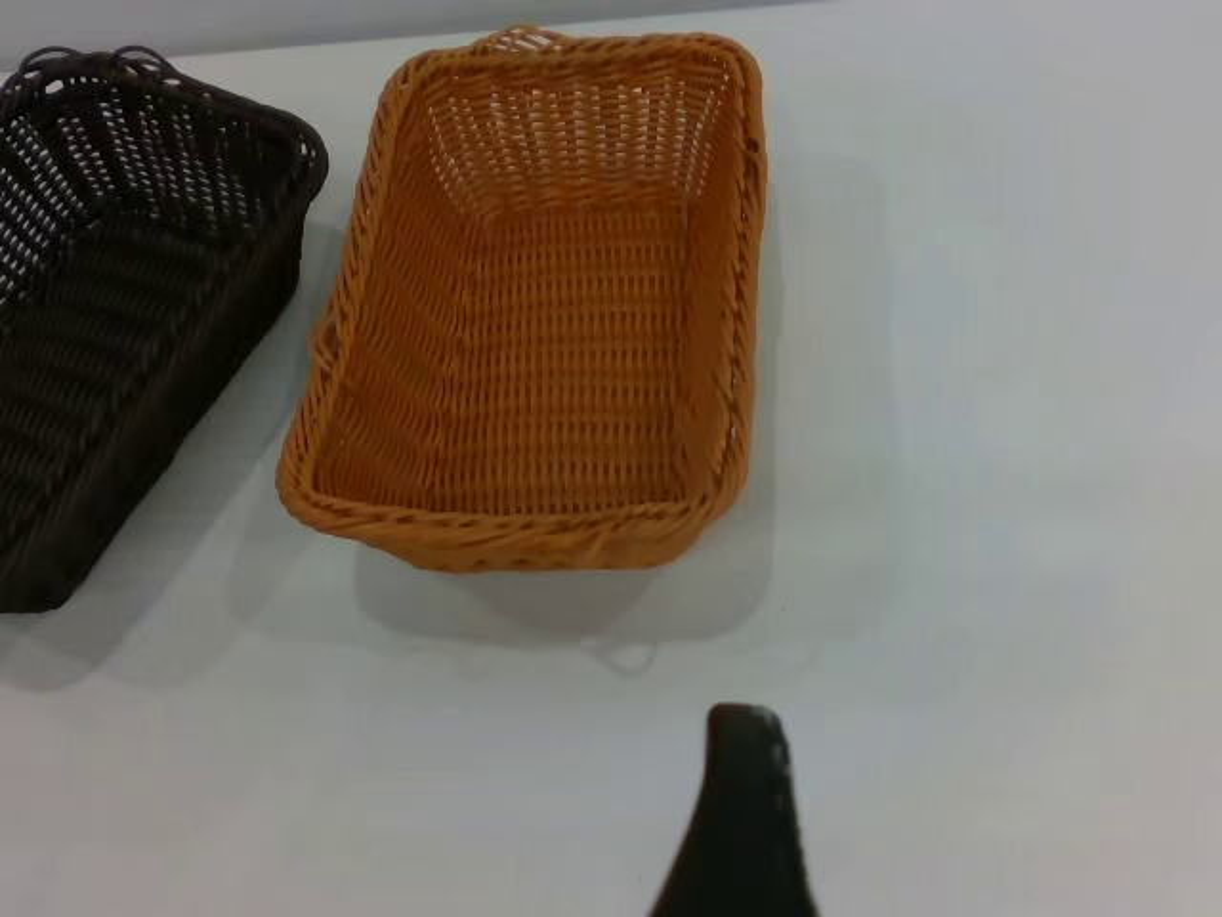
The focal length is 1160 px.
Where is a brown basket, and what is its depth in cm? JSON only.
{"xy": [547, 323], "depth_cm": 58.7}
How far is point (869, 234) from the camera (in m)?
0.594
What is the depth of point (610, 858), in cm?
45.5
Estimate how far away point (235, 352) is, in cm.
58.7
